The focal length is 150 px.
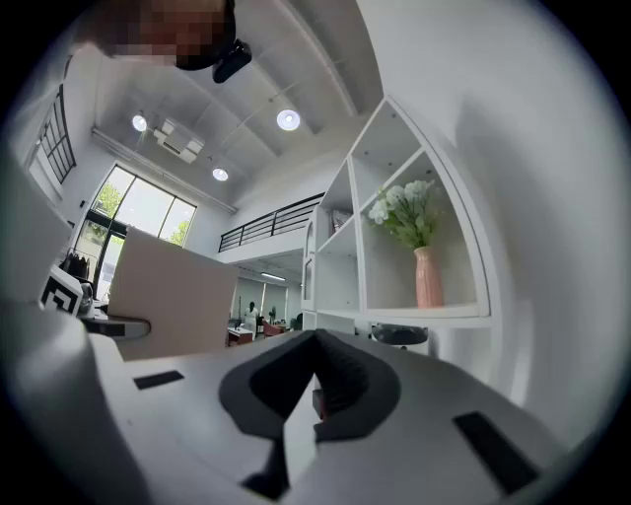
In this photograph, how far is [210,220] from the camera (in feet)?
16.13

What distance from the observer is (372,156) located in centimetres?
54.0

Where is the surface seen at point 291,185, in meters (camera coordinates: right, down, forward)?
(-0.697, -1.909, 3.968)

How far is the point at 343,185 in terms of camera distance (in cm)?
73.4

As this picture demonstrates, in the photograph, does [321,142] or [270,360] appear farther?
[321,142]

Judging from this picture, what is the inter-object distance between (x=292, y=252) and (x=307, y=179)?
79.53 inches

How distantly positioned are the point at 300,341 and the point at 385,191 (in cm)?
36.5

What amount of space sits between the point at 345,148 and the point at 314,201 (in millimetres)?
1726

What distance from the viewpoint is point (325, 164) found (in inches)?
138.87

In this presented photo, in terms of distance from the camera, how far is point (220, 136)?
3.58m

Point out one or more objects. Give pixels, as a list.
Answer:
- box (173, 292)

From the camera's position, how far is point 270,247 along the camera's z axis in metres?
3.56

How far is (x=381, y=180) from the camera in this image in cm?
54.5

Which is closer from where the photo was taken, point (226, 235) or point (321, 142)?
point (321, 142)

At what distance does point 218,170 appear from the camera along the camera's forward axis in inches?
173.06

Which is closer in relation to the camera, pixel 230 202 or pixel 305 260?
pixel 305 260

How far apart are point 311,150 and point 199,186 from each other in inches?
168.95

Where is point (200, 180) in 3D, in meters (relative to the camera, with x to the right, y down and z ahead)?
(-4.395, -2.794, 4.484)
